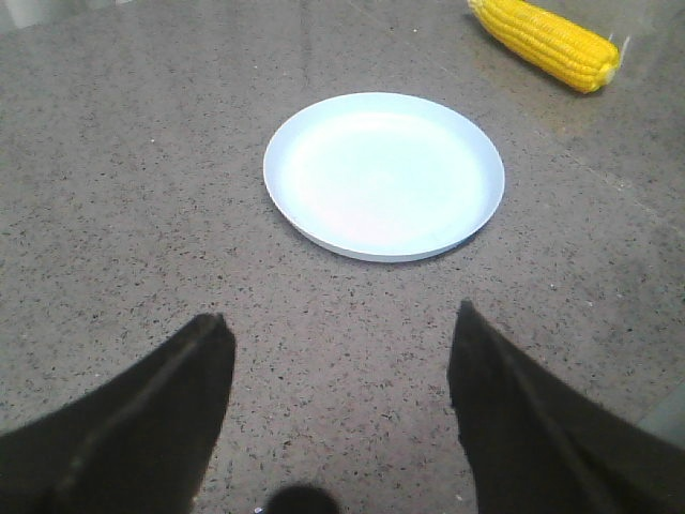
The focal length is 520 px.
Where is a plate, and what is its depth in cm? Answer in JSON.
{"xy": [384, 172], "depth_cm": 41.6}
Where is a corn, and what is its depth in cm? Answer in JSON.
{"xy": [547, 41], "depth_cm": 49.9}
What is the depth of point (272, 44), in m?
0.546
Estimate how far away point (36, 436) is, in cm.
6.9
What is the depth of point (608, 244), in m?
0.372
